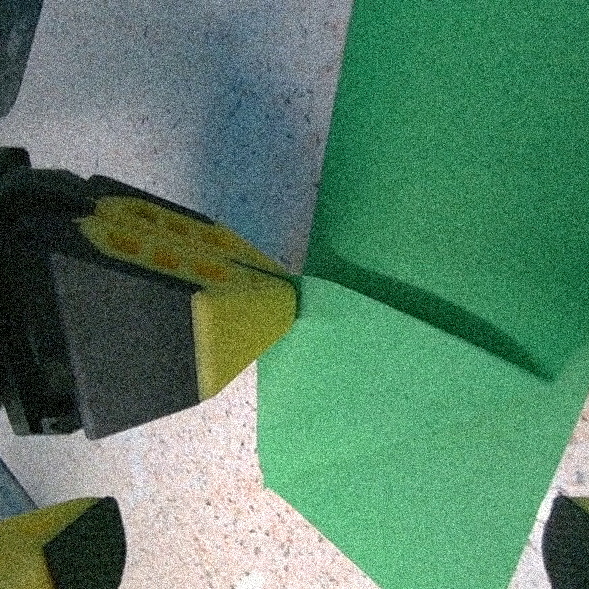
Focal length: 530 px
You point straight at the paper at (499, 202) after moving 41 millimetres to the right and 43 millimetres up.
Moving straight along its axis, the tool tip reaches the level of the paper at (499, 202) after 62 millimetres.
